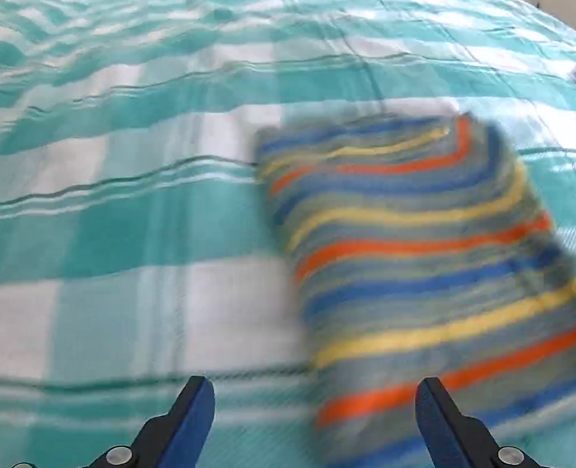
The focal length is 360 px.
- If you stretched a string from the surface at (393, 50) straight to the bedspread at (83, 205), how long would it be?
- 15.1 inches.
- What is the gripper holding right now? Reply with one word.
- Nothing
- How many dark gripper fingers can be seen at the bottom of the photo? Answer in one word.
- Two
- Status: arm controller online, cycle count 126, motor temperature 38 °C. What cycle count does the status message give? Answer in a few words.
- 126 cycles
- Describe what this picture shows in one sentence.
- A grey cloth with blue, yellow and red-orange stripes lies on a shiny teal and white checked fabric, with two dark gripper fingers at the bottom edge.
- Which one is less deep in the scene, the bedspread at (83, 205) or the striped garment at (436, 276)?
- The striped garment.
